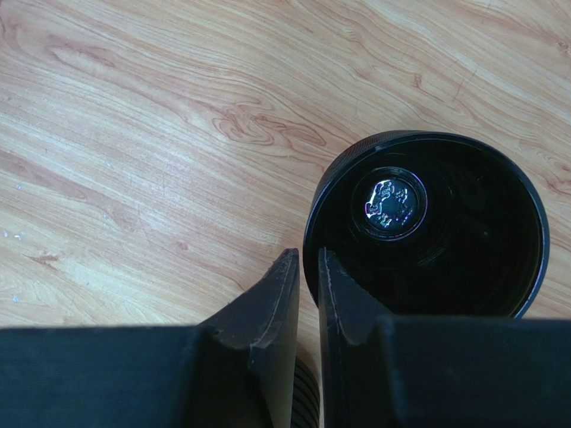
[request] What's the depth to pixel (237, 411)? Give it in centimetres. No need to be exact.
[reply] Its depth is about 6 centimetres.
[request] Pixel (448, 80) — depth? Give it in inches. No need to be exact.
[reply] The camera is 10 inches from pixel (448, 80).
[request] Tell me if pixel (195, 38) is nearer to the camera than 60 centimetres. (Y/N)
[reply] Y.
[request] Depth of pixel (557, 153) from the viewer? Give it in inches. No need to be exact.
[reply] About 10 inches from the camera.
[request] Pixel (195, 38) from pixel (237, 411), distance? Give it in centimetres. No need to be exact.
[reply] I get 27 centimetres.
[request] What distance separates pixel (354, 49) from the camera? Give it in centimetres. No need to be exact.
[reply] About 26 centimetres from the camera.
